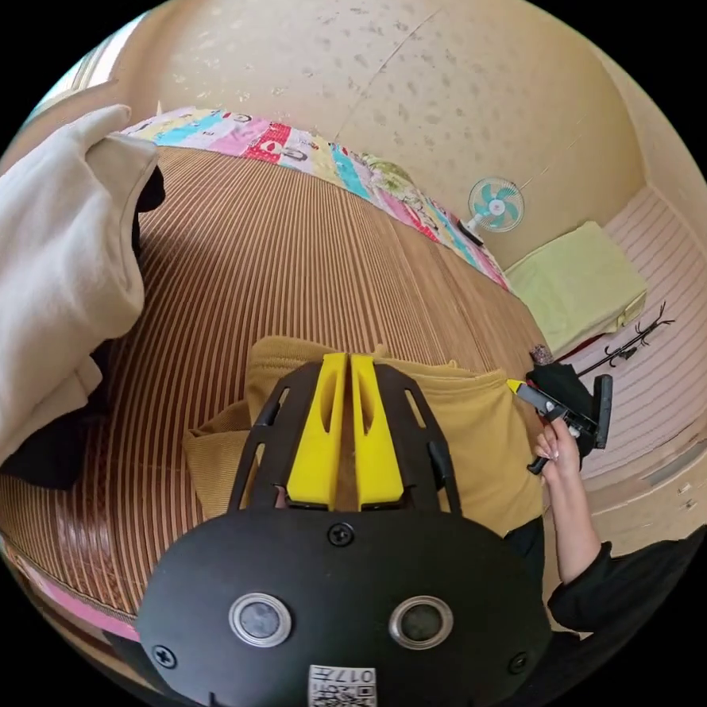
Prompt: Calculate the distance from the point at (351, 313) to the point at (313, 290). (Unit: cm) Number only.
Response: 6.7

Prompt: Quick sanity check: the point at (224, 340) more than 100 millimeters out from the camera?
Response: Yes.

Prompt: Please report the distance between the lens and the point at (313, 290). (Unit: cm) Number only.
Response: 32.0

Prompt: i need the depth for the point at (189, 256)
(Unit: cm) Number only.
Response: 23.6

